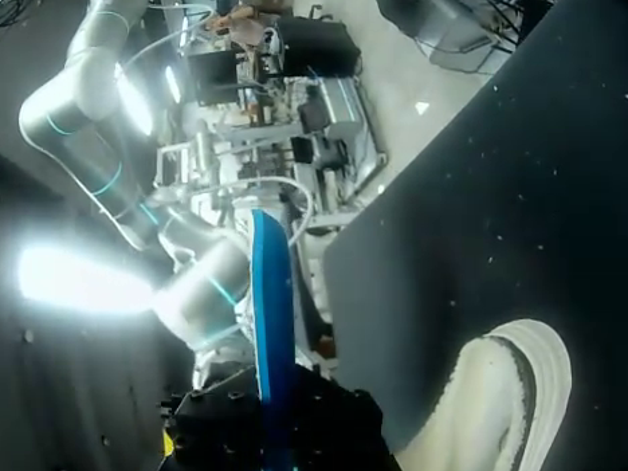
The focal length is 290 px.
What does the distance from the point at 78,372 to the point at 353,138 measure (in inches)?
141.49

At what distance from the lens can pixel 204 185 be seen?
170.1 cm

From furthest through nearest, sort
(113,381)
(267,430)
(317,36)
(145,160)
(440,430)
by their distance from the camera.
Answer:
(145,160)
(113,381)
(317,36)
(440,430)
(267,430)

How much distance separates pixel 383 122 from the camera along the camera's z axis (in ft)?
5.576

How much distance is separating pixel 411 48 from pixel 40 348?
145.33 inches

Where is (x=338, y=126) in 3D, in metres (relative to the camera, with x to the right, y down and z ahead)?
(0.180, -0.729, 1.804)

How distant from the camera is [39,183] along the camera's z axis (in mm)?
1680

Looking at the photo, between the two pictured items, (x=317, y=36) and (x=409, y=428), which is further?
(x=317, y=36)

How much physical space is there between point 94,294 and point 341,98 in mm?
2821

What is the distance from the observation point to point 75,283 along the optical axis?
1.845 meters

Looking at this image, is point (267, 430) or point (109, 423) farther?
point (109, 423)

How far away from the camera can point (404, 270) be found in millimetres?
313

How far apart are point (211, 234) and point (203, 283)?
93 millimetres

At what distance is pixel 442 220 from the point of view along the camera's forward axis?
9.23 inches

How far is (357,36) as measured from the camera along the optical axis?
1.692 meters

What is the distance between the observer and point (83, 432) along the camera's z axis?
174.0cm

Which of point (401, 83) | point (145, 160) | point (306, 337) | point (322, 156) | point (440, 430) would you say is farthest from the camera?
point (145, 160)

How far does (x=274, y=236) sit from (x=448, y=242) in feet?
0.615

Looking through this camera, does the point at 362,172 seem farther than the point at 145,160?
No

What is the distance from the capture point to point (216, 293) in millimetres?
355

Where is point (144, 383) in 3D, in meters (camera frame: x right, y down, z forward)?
(-2.770, 2.415, 3.602)

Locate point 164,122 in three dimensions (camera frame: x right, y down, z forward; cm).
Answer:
(-322.1, -263.0, 535.2)

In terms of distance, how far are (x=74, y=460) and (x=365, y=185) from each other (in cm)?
395.8
